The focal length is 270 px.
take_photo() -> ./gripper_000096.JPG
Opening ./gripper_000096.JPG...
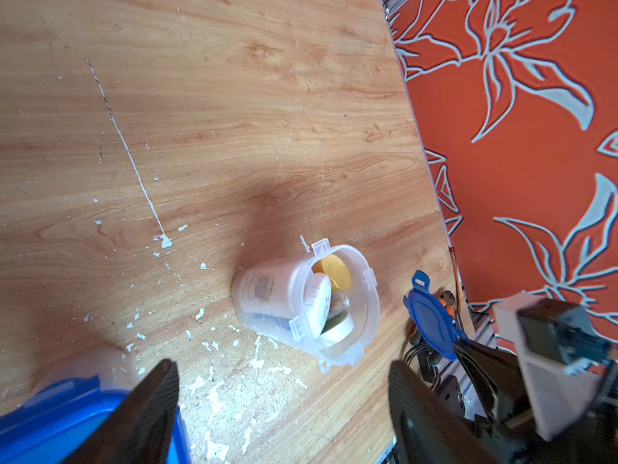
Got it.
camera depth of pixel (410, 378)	0.09 metres
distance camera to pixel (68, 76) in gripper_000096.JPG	0.22 metres
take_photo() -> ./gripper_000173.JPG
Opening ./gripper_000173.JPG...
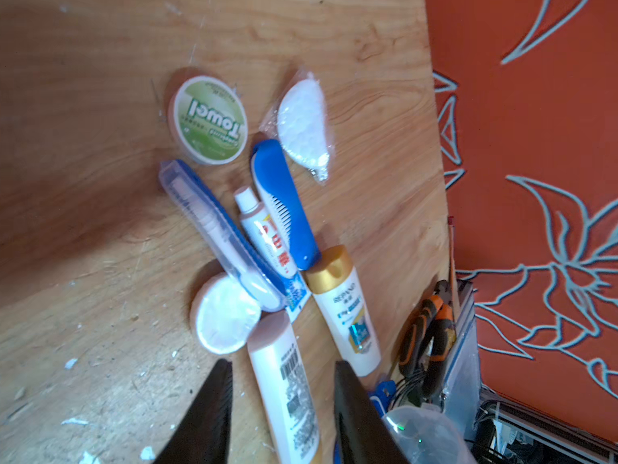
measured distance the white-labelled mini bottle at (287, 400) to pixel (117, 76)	0.20 metres
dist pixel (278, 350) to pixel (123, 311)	0.09 metres
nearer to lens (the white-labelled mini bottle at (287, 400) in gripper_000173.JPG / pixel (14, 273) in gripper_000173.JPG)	pixel (14, 273) in gripper_000173.JPG
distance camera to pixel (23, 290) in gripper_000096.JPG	0.19 metres
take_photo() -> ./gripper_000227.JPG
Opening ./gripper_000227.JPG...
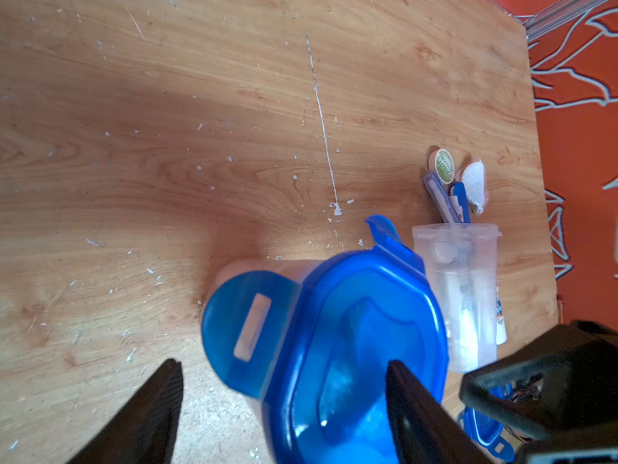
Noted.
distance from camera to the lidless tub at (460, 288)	0.30 metres
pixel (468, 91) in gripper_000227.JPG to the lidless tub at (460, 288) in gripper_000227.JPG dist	0.32 metres
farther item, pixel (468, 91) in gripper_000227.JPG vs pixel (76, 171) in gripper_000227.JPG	pixel (468, 91) in gripper_000227.JPG
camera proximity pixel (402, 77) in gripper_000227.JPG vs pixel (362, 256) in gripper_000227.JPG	pixel (362, 256) in gripper_000227.JPG
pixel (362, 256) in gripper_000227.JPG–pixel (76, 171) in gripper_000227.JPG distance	0.19 metres
